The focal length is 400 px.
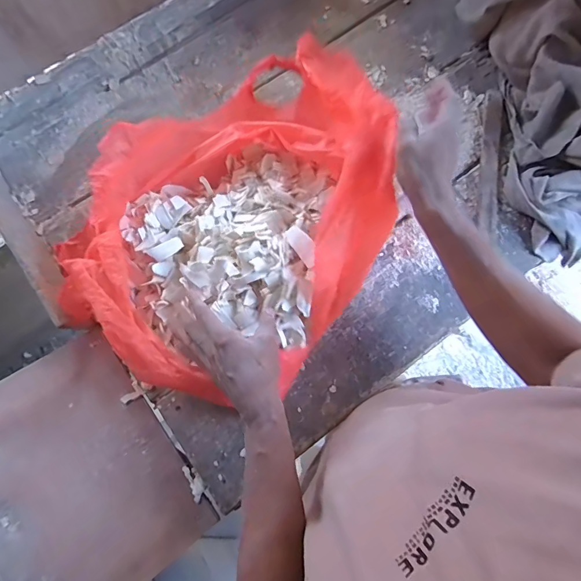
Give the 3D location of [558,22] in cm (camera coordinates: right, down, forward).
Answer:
(37.3, -37.3, 55.0)

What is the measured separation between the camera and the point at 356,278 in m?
0.514

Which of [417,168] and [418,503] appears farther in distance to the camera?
[417,168]

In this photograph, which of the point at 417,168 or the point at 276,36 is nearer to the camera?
the point at 417,168

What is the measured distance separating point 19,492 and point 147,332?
9.53 inches

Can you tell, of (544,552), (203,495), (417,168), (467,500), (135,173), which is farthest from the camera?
(135,173)

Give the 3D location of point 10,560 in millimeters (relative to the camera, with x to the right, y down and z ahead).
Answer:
(-309, 297, 435)

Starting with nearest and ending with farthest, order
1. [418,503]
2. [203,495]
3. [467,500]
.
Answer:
1. [467,500]
2. [418,503]
3. [203,495]

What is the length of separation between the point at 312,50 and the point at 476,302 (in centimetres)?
41.7

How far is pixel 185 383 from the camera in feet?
1.527

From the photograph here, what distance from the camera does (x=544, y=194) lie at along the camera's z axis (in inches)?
22.21

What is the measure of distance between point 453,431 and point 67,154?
696mm

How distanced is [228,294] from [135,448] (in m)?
0.235

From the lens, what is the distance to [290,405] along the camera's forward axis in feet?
1.726

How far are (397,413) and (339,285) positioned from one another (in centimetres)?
17.1

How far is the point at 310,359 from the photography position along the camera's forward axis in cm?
54.7

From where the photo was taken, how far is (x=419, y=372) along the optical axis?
135.7cm

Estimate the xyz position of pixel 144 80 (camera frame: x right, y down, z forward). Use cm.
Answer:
(-25.5, -36.7, 69.0)

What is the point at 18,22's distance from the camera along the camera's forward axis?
617 mm

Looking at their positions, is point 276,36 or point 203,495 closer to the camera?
point 203,495

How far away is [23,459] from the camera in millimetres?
489

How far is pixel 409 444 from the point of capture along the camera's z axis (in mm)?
344

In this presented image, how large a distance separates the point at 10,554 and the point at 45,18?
29.94 inches
